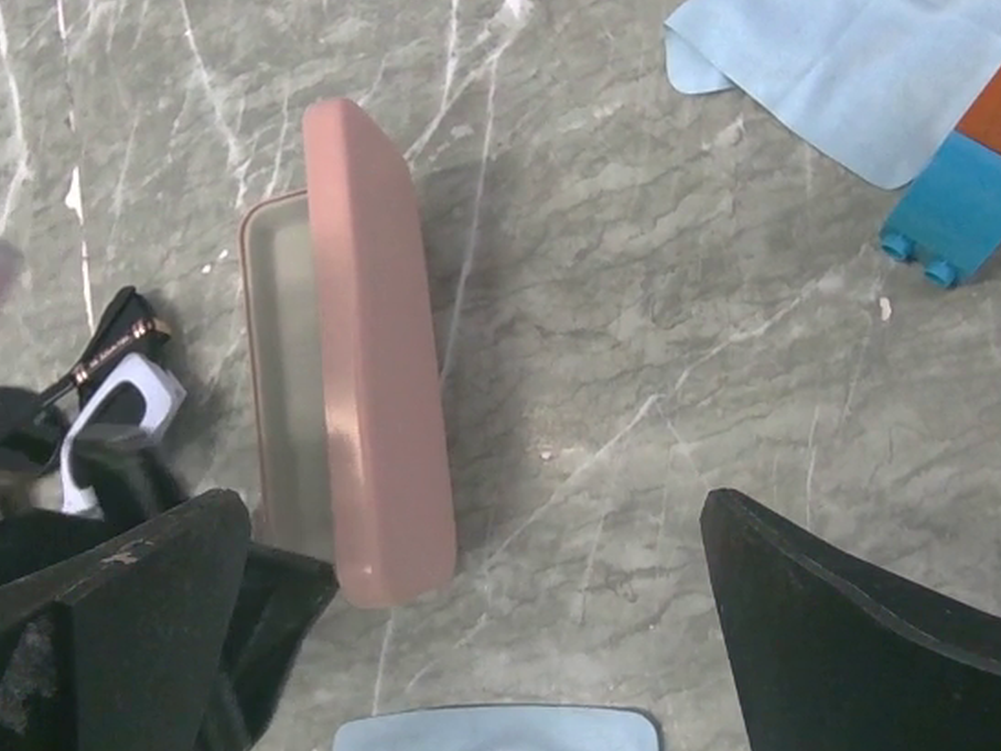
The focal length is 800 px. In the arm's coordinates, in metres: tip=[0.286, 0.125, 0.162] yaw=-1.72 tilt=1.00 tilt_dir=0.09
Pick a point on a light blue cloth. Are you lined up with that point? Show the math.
Light blue cloth: pixel (862, 48)
Where the gripper would land, going straight down: (626, 488)
Error right in the picture: about 0.086 m
Error up in the picture: about 0.153 m
Picture right, in the arm's axes = (cos(yaw), sin(yaw)) = (cos(-1.72), sin(-1.72)) = (-0.149, -0.989)
Picture up, in the arm's axes = (-sin(yaw), cos(yaw)) = (0.989, -0.149)
Move = error right * picture right + error up * picture up = 0.086 * (-0.149, -0.989) + 0.153 * (0.989, -0.149) = (0.139, -0.108) m
Goal = tip + move = (0.286, 0.125) + (0.139, -0.108) = (0.425, 0.017) m
Distance to move = sqrt(0.139^2 + (-0.108)^2) = 0.176 m
Lined up (within 0.02 m)? 0.176 >= 0.02, so no
